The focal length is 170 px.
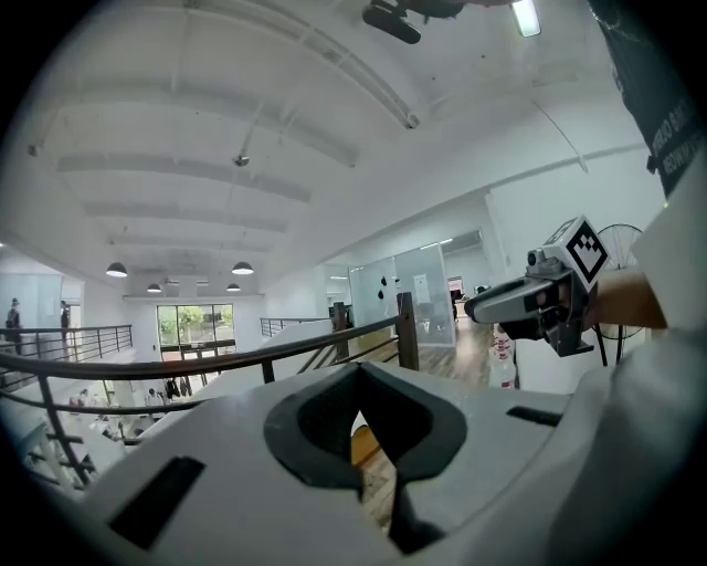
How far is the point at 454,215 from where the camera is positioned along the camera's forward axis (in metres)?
2.974

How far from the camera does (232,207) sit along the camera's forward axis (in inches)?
133.48

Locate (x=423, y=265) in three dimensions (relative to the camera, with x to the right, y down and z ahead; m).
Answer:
(1.686, -0.376, 3.928)

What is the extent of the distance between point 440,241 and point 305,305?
3713 millimetres

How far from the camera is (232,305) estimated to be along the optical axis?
5.903m

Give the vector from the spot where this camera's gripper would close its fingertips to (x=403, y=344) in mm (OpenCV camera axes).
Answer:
(601, 742, 1864)

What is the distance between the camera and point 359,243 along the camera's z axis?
276.7cm

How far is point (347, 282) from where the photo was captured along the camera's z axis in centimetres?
534.4

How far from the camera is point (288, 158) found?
2482mm

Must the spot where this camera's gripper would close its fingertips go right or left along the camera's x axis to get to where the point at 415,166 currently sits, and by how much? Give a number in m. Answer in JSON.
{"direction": "right", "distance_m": 0.790}

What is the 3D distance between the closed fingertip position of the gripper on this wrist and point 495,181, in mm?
2096

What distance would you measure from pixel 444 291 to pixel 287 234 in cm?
445.9

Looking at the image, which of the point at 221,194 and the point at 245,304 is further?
the point at 245,304

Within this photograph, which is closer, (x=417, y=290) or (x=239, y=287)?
(x=417, y=290)

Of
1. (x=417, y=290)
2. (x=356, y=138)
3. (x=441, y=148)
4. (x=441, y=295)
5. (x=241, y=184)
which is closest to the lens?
(x=441, y=148)

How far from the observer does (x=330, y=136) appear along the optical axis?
215.3 centimetres

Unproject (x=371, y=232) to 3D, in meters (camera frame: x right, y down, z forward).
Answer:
(0.247, -0.722, 2.422)

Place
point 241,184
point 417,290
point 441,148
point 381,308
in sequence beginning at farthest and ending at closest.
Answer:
point 381,308 → point 417,290 → point 241,184 → point 441,148

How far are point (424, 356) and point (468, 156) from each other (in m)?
3.432

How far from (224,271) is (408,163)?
7052 mm

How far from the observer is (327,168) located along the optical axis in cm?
289.0

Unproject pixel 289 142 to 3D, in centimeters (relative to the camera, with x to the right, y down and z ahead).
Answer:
(-105.7, -226.0, 214.2)

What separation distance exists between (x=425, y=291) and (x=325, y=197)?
3165 millimetres

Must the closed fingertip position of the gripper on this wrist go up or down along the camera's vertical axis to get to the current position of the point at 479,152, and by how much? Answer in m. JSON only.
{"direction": "up", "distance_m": 1.460}

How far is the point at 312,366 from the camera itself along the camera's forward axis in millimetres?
2552

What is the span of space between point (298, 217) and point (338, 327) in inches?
119.71
